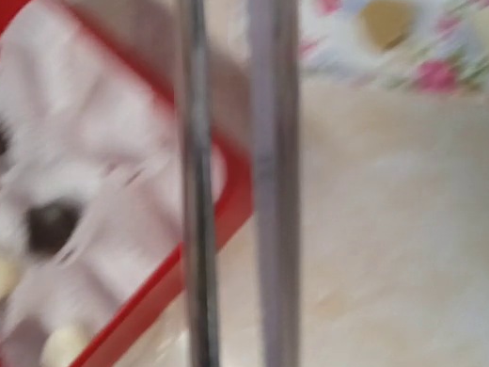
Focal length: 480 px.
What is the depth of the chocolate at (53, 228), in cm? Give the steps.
Real span ~ 2.9 cm
Edge pixels: (53, 201), (53, 254)
Span in pixels = 254 - 201 = 53 px
Distance from the camera = focal length * real span / span in pixels = 480 * 2.9 / 53 = 26.3 cm
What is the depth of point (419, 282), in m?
0.217
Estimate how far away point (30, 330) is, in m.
0.267
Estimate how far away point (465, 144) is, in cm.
21.7
